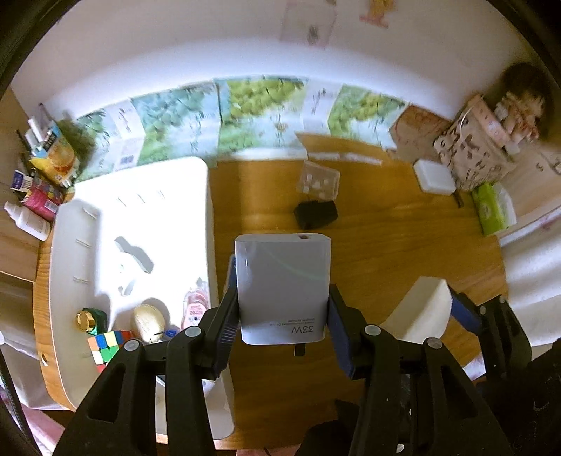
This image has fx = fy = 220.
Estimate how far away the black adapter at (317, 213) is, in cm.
31.5
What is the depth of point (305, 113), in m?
0.363
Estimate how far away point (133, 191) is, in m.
0.251
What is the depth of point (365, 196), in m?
0.345
